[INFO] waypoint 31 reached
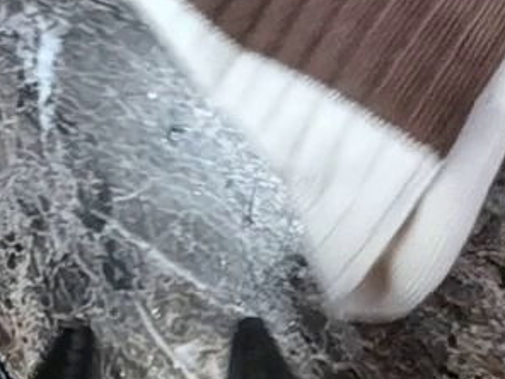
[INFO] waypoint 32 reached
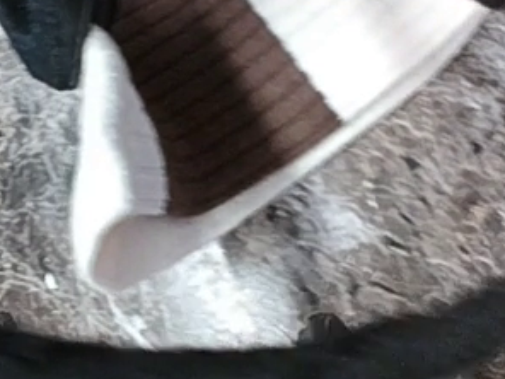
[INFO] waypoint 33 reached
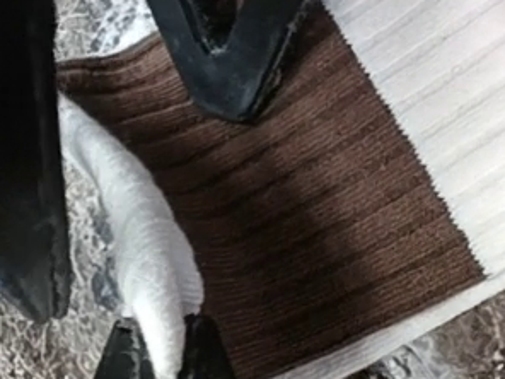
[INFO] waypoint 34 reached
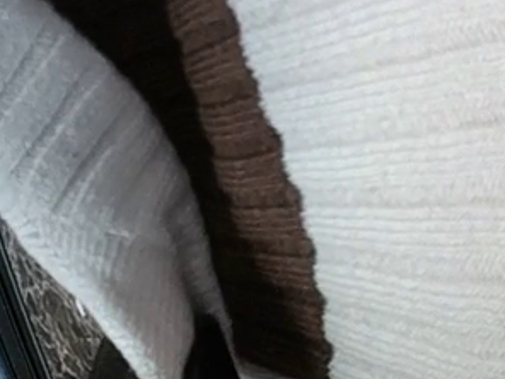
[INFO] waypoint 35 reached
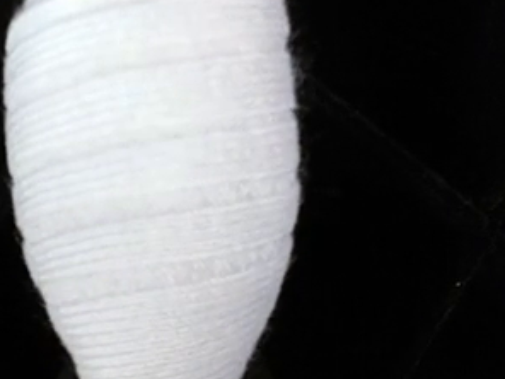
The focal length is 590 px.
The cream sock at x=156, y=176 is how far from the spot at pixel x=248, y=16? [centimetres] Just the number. 1.9
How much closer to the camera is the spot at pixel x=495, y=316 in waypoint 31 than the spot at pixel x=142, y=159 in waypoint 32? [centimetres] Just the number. 2.1
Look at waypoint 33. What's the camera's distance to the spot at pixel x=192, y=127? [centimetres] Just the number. 12.1
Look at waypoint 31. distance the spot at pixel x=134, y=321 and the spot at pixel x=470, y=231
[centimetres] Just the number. 8.2
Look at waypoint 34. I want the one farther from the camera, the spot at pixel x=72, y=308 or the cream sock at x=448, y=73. spot at pixel x=72, y=308
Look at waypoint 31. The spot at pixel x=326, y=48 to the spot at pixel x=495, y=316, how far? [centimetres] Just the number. 5.7
